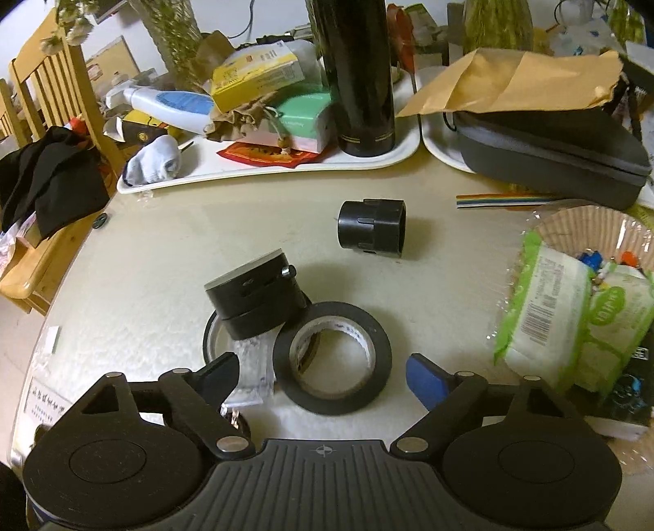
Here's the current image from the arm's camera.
Input: Please report the distance between the lens and the black adapter at pixel (372, 230). A rough figure will do.
Output: Close to 214 mm.
Input: Who is nearer to the camera, the grey case at pixel (551, 151) or the wipes pack at pixel (547, 310)?
Output: The wipes pack is closest.
Input: Quick check: how far is the grey case at pixel (551, 151) from the black cylinder at pixel (255, 298)? A rough figure will do.
Output: About 249 mm.
Input: How far is the black cylinder at pixel (255, 298) from me, looking through this camera? A rough figure will do.
Output: The depth is 184 mm.
Input: distance from camera to the spot at pixel (312, 429)? A rough figure will do.
Output: Depth: 183 mm.
